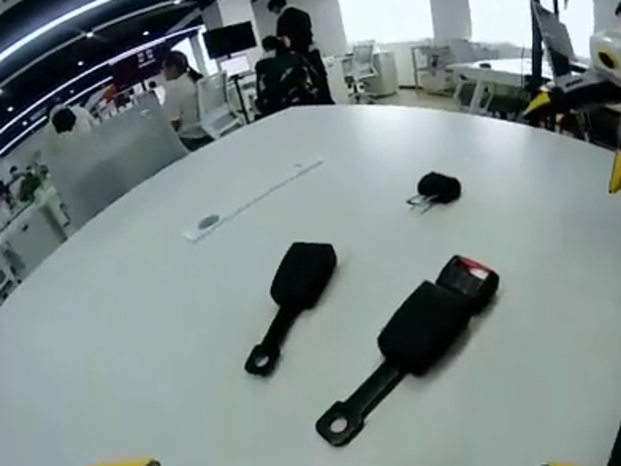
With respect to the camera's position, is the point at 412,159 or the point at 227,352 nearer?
the point at 227,352

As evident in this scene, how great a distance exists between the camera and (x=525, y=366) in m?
0.211

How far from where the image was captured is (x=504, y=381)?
206 millimetres

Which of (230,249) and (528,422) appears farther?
(230,249)

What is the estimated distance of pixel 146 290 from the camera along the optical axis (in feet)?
1.432

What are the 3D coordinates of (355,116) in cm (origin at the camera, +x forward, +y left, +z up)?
(90.6, -11.8, 33.4)

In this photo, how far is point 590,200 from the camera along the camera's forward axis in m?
0.377

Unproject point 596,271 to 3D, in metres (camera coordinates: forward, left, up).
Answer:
(0.266, -0.308, -0.024)

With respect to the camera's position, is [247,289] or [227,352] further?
[247,289]

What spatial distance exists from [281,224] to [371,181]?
0.529 ft

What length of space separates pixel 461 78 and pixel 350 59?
103.25 inches

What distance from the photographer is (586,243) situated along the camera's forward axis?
306mm

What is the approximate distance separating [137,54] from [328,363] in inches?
167.02

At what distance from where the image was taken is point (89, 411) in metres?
0.280

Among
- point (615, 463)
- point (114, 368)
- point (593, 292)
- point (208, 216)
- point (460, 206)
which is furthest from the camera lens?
point (208, 216)

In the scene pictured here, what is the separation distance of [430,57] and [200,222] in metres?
4.741

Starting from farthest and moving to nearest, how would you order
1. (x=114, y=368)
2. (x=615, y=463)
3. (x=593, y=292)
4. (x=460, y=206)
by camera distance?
(x=460, y=206) > (x=114, y=368) > (x=593, y=292) > (x=615, y=463)

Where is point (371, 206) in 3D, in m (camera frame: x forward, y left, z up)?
(0.460, -0.083, 0.037)

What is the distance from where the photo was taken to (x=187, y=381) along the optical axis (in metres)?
0.286

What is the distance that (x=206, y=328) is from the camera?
0.339 m

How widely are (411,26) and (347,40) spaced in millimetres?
1137

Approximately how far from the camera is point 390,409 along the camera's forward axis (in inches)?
8.51

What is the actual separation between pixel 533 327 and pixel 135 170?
112.2cm
